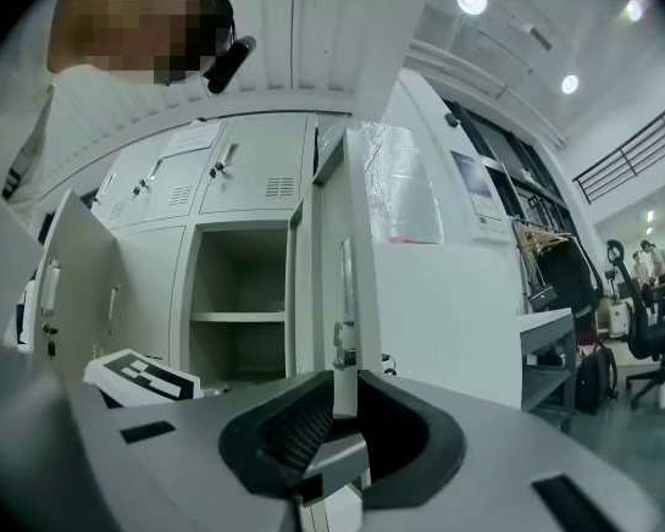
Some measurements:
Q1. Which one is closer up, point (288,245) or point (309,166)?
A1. point (288,245)

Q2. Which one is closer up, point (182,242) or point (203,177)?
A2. point (182,242)

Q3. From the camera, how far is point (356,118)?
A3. 128.1cm

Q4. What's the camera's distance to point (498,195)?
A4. 117.6cm

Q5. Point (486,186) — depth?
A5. 118.5cm

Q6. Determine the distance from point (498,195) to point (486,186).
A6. 14.5cm

